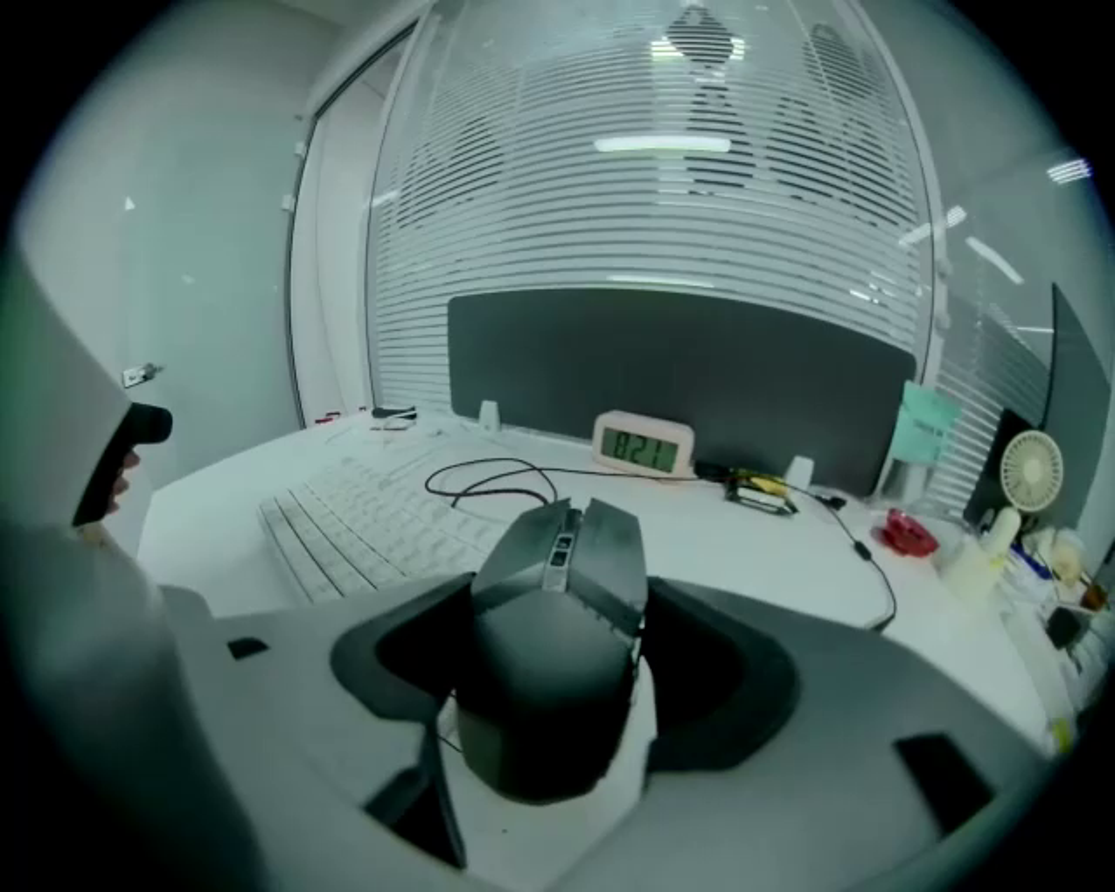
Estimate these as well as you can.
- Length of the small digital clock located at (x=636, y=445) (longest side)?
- The longest visible dimension of the small digital clock located at (x=636, y=445) is 13.3 centimeters.
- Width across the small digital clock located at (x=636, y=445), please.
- The small digital clock located at (x=636, y=445) is approximately 7.6 centimeters in width.
